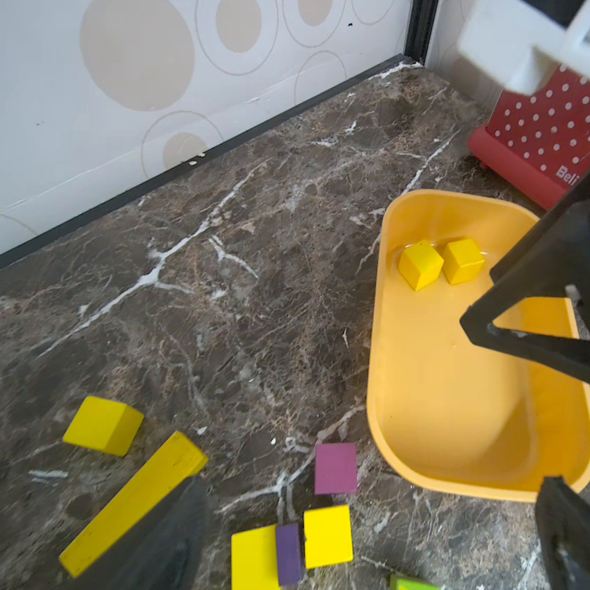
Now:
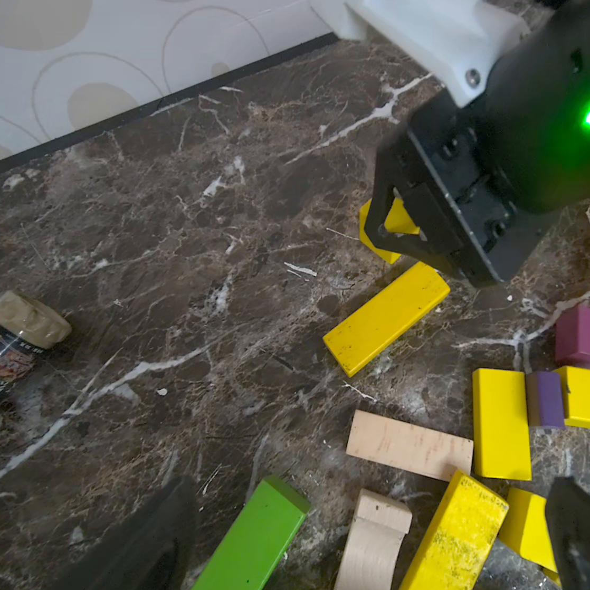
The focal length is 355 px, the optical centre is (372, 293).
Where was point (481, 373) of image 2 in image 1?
[234, 540]
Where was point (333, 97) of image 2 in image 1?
[97, 273]
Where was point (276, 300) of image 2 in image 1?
[16, 519]
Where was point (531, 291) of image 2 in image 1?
[293, 428]
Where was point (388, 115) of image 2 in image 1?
[154, 280]
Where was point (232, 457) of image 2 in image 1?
out of view
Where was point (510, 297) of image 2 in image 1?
[273, 440]
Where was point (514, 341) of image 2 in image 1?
[278, 487]
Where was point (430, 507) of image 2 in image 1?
out of view
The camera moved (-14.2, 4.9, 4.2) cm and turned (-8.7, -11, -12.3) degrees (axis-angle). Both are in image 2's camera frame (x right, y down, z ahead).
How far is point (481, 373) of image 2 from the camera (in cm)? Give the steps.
Match in image 1: (234, 540)
Lens distortion: small, but non-square pixels can throw off triangulation
Depth by eye ≈ 23.0 cm
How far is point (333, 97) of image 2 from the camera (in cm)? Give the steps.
Match in image 1: (97, 273)
Lens distortion: small, but non-square pixels can throw off triangulation
Depth by eye ≈ 32.4 cm
